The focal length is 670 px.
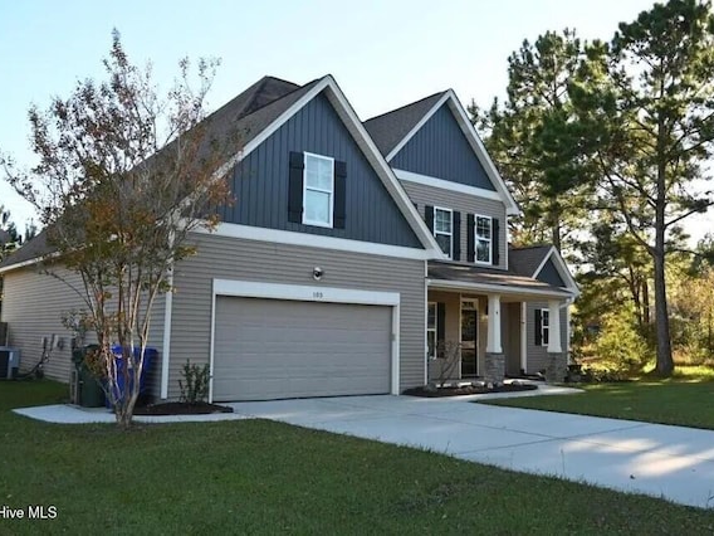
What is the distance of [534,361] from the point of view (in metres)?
21.0

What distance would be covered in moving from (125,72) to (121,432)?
194 inches

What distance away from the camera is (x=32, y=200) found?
927 centimetres

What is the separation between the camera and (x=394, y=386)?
14.4 metres

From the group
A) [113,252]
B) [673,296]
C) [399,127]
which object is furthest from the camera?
[673,296]

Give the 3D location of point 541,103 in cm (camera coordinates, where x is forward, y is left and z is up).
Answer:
(3120, -855, 762)

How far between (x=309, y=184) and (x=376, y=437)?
20.1 feet

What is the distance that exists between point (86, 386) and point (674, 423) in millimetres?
9372

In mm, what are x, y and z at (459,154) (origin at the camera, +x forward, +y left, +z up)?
(19406, -2965, 3294)

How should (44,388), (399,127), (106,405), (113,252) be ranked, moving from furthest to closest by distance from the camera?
(399,127)
(44,388)
(106,405)
(113,252)

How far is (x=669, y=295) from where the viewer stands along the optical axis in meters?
36.8

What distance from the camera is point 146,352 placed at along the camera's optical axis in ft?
36.6

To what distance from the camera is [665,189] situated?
2326 cm

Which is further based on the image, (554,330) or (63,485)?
(554,330)

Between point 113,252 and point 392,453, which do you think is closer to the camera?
point 392,453

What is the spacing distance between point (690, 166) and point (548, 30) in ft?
35.1

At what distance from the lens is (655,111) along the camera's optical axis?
859 inches

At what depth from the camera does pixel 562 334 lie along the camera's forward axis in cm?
2174

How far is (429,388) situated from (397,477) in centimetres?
842

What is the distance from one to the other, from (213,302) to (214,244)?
1013 mm

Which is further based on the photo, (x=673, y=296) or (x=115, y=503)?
(x=673, y=296)

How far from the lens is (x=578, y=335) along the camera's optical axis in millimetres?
29871

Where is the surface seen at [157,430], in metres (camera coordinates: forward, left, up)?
(8.60, 2.58, -2.10)
